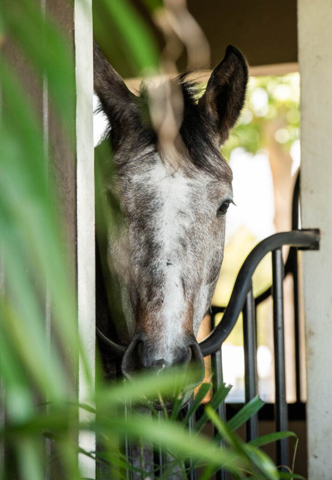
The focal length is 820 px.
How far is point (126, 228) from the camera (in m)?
1.59
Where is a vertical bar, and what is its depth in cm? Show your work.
Position in the image: (279, 357)
Edge pixels: (275, 250), (283, 471)
Apparent span = sqrt((283 - 275)^2 + (471 - 250)^2) = 221 px
Real span ≈ 43.0 cm
Distance = focal length * real span / apparent span = 820 * 43.0 / 221 = 159.5 cm
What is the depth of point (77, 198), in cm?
125.6
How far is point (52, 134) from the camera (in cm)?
122.1
